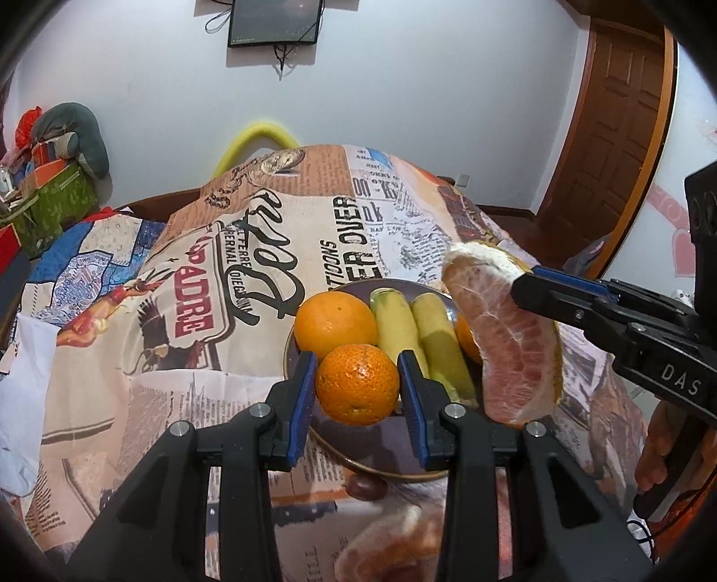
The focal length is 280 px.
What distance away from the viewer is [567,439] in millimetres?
171

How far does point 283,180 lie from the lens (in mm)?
452

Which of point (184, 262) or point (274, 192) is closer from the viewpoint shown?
point (184, 262)

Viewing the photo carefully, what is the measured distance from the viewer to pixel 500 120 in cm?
138.6

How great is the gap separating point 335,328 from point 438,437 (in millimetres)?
130

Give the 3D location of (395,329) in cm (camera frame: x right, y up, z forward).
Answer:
(2.9, -3.2, 21.8)

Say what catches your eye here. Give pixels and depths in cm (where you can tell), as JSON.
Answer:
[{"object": "dark plate", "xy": [386, 461], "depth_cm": 15.5}, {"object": "newspaper-print cloth", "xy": [251, 269], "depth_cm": 30.8}, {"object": "small dark fruit", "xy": [365, 486], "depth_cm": 14.1}, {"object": "small mandarin", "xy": [357, 384], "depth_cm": 10.0}, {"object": "wooden door", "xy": [605, 148]}]

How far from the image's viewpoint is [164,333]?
204 mm

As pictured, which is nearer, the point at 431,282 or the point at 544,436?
the point at 544,436

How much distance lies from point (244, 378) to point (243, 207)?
320 mm

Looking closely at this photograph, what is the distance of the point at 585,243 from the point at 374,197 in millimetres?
1957

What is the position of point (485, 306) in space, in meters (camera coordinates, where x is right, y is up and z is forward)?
(0.069, -0.010, 0.141)

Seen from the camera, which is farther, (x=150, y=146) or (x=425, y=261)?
(x=150, y=146)

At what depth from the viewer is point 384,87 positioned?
113.1cm

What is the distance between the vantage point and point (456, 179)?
65.42 inches

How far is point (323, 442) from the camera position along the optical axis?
0.515 feet

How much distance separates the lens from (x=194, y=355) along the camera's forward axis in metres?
0.190

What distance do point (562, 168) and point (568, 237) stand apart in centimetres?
56.0
